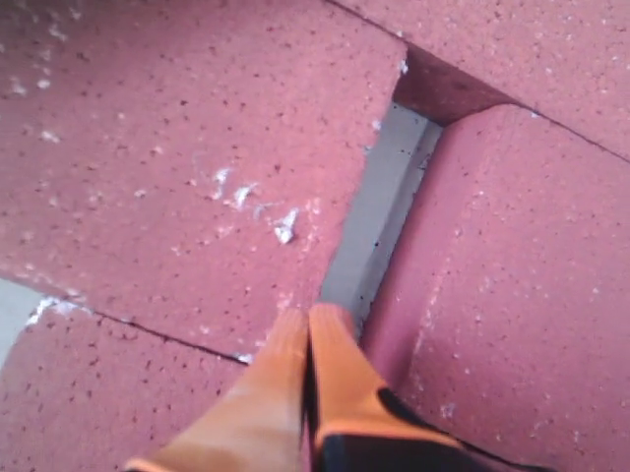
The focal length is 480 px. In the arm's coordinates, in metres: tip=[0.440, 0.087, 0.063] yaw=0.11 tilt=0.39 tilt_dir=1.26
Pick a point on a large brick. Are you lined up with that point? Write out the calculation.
Large brick: at (499, 326)
Spot straight below the gripper: (293, 316)
Gap right in the image ≈ 0.072 m
Gap up in the image ≈ -0.005 m
Image right, in the arm's axes = (cos(yaw), sin(yaw)) = (cos(0.11), sin(0.11)) = (0.994, 0.110)
Image up, in the arm's axes = (-sin(yaw), cos(yaw)) = (-0.110, 0.994)
Move = gap right × image right + gap up × image up = 0.072 × (0.994, 0.110) + (-0.005) × (-0.110, 0.994) = (0.072, 0.003) m
New position = tip + move = (0.440, 0.087) + (0.072, 0.003) = (0.512, 0.090) m
Length of the move = √(0.072² + 0.003²) = 0.072 m
Lined up (within 0.02 m)? 0.072 ≥ 0.02, so no
